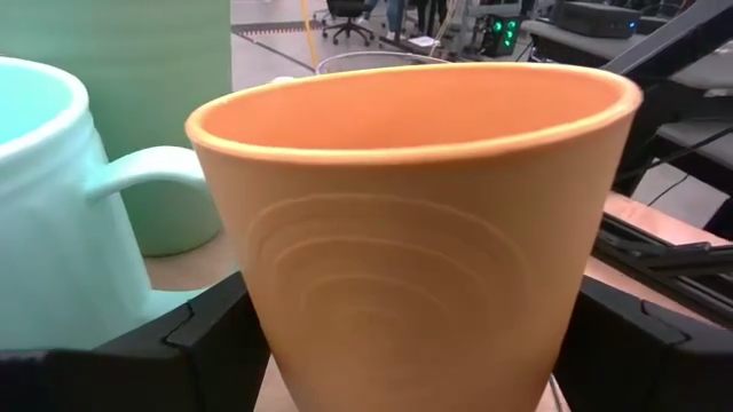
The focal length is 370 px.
- Would packing the light-blue mug away shrink the tally of items right of the gripper in the camera's view?
- no
- In image terms, which way, right or left, should the gripper shift to go from the light-blue mug over to the orange cup?
- right
- If the photo is trimmed a little at a time from the bottom, which of the light-blue mug or the orange cup gets cut off first?
- the light-blue mug
